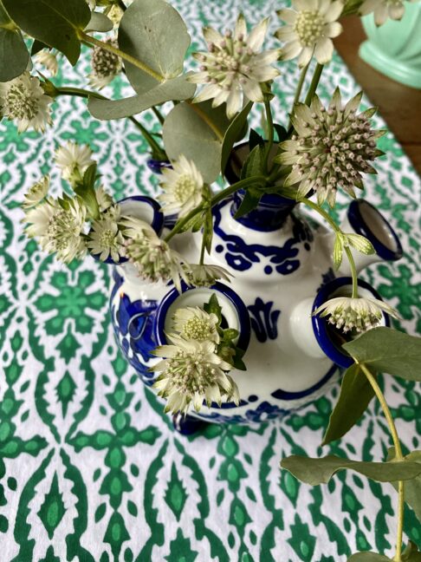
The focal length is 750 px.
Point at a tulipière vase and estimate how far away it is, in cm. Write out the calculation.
Position in the image: (253, 301)
Edges: (118, 337), (401, 254)
Apparent size = √((401 − 118)² + (337 − 254)²) = 295 px
Actual size ≈ 14.4 cm
Depth = focal length × actual size / apparent size = 750 × 14.4 / 295 = 36.6 cm
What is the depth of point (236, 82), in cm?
25.2
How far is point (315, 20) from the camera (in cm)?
24.3
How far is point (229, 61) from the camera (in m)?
0.248
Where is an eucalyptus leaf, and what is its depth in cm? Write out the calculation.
Position in the image: (141, 101)
Edges: (91, 114), (194, 85)
Apparent size = √((194 − 91)² + (114 − 85)²) = 107 px
Actual size ≈ 4.0 cm
Depth = focal length × actual size / apparent size = 750 × 4.0 / 107 = 28.0 cm
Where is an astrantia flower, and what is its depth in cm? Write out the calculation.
Position in the image: (330, 147)
Edges: (303, 196), (360, 93)
Apparent size = √((360 − 303)² + (196 − 93)²) = 118 px
Actual size ≈ 4.1 cm
Depth = focal length × actual size / apparent size = 750 × 4.1 / 118 = 26.1 cm
